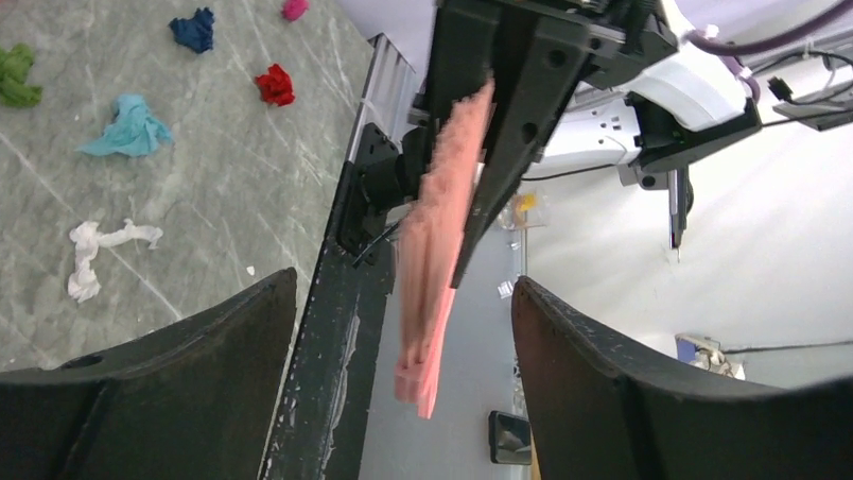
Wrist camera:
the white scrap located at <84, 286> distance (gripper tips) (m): 0.278
